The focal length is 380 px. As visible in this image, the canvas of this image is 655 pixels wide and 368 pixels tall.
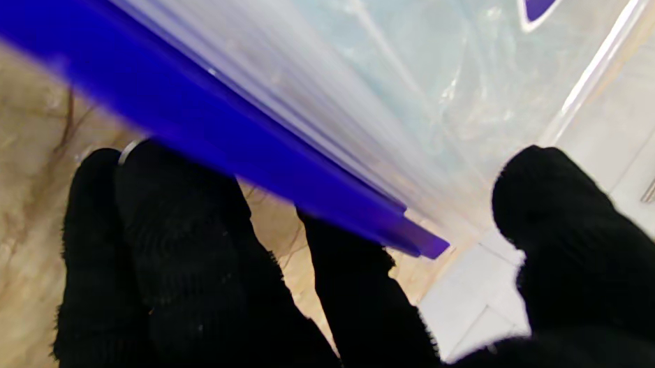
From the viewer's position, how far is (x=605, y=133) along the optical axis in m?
0.45

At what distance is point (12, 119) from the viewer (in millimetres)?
93

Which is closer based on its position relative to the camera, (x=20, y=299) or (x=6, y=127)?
(x=6, y=127)

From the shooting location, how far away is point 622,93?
47.1 cm

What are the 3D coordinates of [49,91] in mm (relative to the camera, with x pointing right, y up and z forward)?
(-76, 25, 96)

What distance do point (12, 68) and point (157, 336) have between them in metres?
0.08

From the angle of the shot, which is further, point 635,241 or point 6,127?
point 6,127

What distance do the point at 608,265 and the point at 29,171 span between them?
137 millimetres

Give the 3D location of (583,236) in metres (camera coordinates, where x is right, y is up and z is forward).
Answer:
(0.045, -0.009, 0.073)

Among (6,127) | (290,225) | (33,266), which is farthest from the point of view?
(290,225)

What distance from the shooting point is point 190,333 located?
6.4cm

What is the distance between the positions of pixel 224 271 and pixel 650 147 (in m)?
0.50

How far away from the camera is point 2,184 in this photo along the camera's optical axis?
0.10 meters

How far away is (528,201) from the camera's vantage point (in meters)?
0.08

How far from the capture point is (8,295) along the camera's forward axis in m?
0.11

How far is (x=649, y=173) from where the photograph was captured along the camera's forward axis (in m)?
0.41

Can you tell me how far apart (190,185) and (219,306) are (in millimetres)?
23

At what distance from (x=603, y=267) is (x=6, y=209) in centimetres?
14.3

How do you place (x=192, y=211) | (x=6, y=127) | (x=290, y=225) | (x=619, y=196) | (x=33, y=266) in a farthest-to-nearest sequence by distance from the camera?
(x=619, y=196) > (x=290, y=225) > (x=33, y=266) > (x=6, y=127) > (x=192, y=211)

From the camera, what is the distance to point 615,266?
68mm

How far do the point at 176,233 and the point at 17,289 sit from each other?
90mm

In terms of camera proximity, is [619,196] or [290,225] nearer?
[290,225]

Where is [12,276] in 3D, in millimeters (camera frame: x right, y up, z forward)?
(-99, -29, 111)
